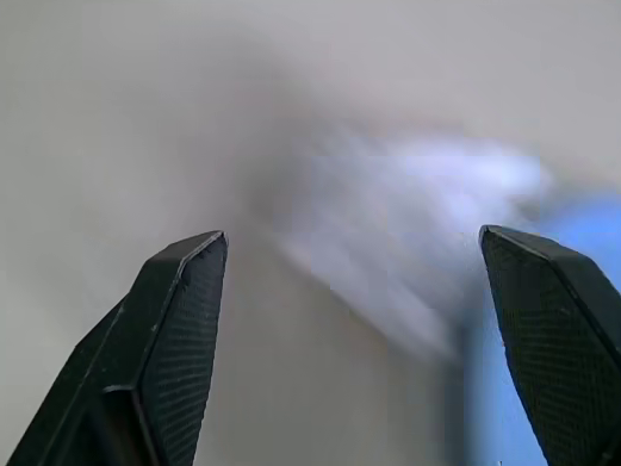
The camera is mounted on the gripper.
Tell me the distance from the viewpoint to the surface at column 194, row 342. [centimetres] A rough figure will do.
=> 8 centimetres
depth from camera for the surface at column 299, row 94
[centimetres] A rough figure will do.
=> 18 centimetres
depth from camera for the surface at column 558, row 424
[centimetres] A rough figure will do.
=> 7 centimetres
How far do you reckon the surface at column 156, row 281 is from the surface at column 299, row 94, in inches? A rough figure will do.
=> 5 inches
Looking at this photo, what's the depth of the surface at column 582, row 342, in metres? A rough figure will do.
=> 0.07 metres
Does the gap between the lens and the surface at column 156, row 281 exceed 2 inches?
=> yes
